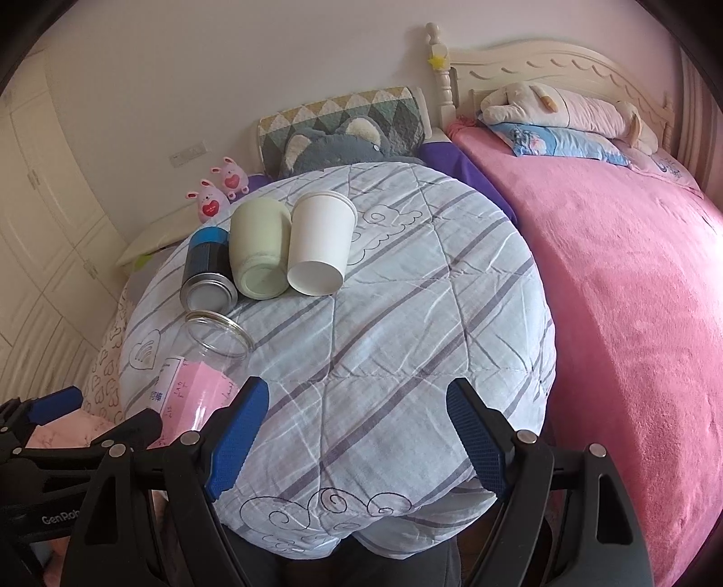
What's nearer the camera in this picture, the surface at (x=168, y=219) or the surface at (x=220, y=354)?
The surface at (x=220, y=354).
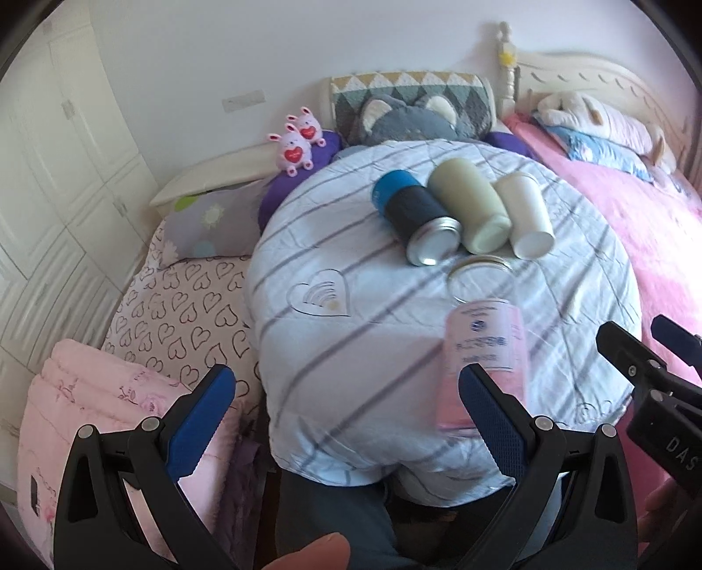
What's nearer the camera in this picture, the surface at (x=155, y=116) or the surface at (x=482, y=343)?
The surface at (x=482, y=343).
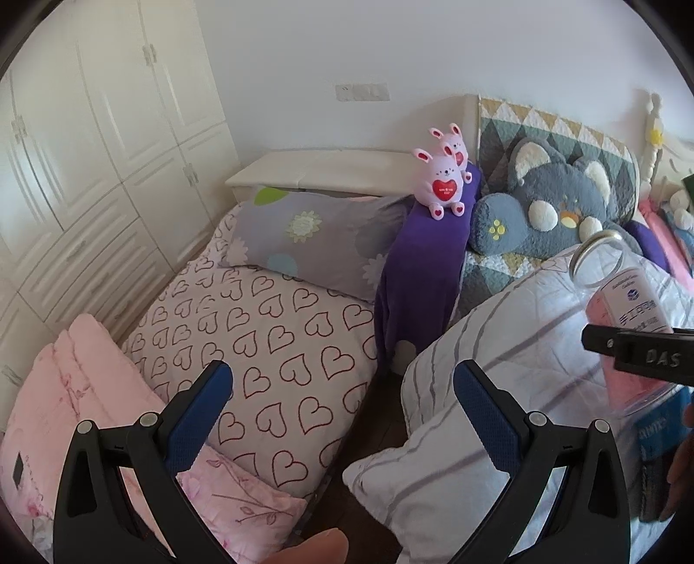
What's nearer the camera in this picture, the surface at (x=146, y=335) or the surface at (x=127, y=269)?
The surface at (x=146, y=335).
